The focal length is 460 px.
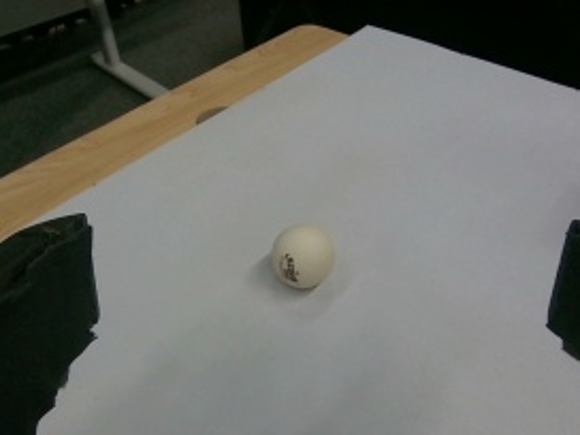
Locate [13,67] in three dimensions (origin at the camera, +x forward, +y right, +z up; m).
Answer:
(1.847, -1.124, 0.612)

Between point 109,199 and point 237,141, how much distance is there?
4.79 inches

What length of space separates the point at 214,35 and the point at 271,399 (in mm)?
2041

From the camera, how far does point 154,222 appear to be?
339 mm

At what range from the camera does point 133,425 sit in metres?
0.23

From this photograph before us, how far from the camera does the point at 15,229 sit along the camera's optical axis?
0.36 m

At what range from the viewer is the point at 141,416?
0.782 ft

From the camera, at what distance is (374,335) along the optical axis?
0.904 feet

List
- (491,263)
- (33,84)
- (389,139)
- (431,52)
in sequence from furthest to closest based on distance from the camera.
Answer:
(33,84), (431,52), (389,139), (491,263)

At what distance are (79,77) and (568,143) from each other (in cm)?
180.4

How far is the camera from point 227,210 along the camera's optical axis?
0.35 metres

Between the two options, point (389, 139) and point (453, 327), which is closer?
point (453, 327)

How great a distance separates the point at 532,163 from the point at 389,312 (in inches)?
8.19

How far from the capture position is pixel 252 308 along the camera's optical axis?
288mm

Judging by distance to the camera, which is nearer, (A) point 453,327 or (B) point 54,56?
(A) point 453,327

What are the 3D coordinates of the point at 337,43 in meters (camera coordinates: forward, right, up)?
(0.602, 0.062, 0.225)

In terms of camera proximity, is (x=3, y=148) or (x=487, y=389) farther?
(x=3, y=148)

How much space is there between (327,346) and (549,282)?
15.6 centimetres

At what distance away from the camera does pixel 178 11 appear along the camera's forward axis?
2236 mm

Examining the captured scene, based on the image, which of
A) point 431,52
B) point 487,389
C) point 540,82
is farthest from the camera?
point 431,52

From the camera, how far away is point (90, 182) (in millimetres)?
405

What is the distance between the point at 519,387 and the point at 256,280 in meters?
0.16

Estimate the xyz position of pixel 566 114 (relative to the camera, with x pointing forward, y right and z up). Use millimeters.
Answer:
(449, 265, 100)
